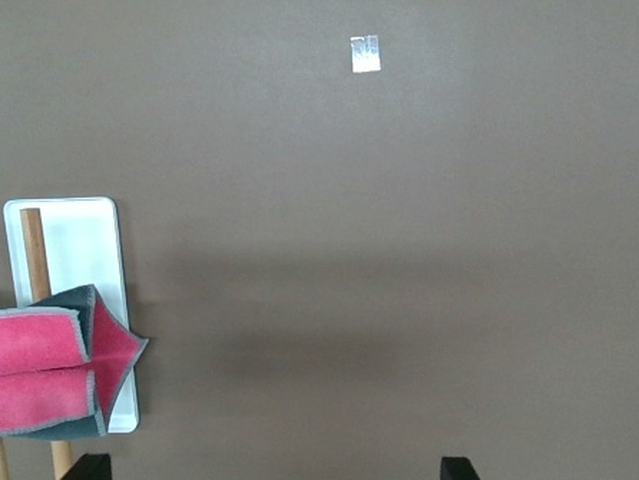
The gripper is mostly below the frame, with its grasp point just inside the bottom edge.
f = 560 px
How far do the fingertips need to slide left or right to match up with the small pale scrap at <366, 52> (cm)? right 5.6 centimeters
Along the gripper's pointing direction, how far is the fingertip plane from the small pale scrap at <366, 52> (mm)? around 350 millimeters
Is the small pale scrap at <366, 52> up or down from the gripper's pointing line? up
